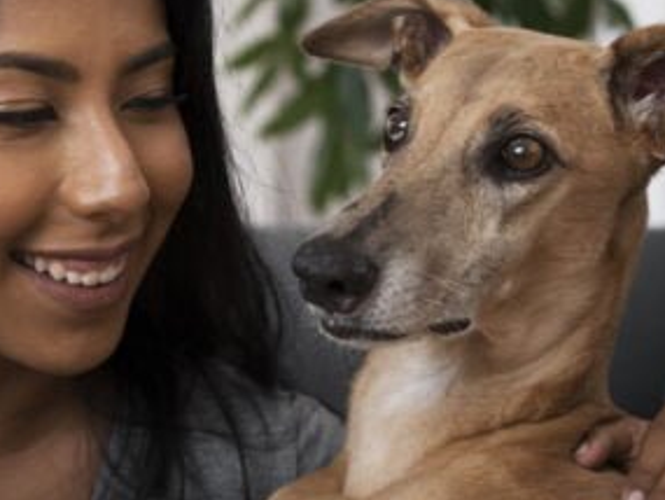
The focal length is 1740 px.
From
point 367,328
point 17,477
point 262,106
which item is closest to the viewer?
point 367,328

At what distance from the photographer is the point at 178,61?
5.56ft

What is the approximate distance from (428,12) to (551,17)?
1.87 meters

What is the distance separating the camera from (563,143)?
155cm

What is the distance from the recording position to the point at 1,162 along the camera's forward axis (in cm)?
144

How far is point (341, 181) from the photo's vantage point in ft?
13.1

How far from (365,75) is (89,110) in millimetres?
2596

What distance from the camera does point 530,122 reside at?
1552mm

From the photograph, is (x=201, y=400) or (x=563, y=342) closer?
(x=563, y=342)

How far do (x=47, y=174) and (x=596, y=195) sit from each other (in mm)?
486

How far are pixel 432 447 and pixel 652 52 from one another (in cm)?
41

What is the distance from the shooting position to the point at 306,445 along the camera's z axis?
1861mm

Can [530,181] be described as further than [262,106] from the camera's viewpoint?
No

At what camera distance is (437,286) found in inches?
58.3

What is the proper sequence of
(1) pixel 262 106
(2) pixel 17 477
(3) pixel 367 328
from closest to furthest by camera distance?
1. (3) pixel 367 328
2. (2) pixel 17 477
3. (1) pixel 262 106

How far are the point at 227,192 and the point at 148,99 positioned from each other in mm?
307

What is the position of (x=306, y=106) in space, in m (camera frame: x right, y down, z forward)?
(-0.06, -0.32, 3.89)

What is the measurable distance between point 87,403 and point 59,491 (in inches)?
4.6

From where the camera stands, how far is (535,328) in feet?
5.06

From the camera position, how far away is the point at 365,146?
12.7 ft

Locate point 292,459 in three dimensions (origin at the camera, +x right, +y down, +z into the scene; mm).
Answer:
(-42, 223, 1854)

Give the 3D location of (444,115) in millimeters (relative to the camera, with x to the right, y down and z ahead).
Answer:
(102, -123, 1601)
